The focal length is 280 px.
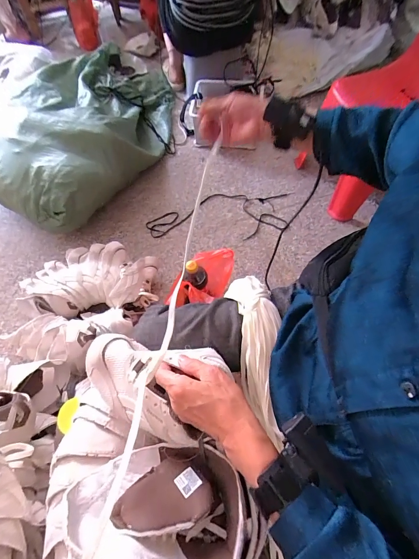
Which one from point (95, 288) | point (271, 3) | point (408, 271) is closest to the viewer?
point (408, 271)

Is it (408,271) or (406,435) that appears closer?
(406,435)

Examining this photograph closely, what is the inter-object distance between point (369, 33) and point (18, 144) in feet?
5.737

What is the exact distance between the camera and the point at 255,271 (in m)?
0.981

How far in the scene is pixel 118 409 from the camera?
0.376 meters

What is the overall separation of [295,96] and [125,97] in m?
0.792

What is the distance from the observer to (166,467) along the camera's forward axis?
356 millimetres

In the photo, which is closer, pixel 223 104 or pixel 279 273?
pixel 223 104

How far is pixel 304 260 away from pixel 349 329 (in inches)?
28.82

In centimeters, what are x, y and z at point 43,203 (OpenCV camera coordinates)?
(-53.8, -24.7, 88.4)

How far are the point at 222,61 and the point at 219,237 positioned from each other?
31.50 inches

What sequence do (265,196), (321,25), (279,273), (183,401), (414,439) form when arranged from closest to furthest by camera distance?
1. (414,439)
2. (183,401)
3. (279,273)
4. (265,196)
5. (321,25)

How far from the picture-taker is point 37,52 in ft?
4.593

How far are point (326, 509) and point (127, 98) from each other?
5.160 ft

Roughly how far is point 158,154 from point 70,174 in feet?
1.350

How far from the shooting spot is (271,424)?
407 mm

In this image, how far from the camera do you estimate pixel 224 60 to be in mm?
1194

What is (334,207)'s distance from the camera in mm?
1042

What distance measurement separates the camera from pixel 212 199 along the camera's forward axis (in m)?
1.114

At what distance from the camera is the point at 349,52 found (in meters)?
1.441

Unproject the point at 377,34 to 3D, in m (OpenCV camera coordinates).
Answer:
(0.822, -1.203, 1.377)

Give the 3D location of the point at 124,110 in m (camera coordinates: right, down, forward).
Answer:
(-0.382, -0.757, 1.225)

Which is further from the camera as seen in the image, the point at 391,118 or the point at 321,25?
the point at 321,25
